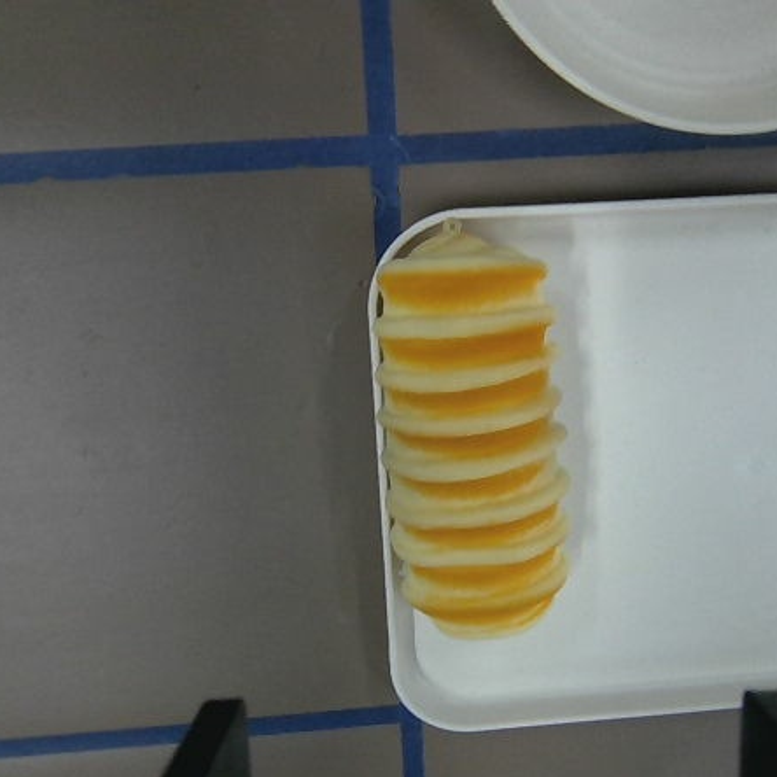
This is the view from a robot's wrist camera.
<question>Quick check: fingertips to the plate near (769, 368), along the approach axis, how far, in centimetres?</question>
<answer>16.7 centimetres</answer>
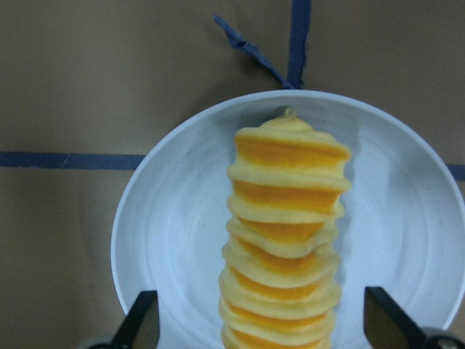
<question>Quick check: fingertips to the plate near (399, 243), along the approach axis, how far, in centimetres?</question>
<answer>6.1 centimetres</answer>
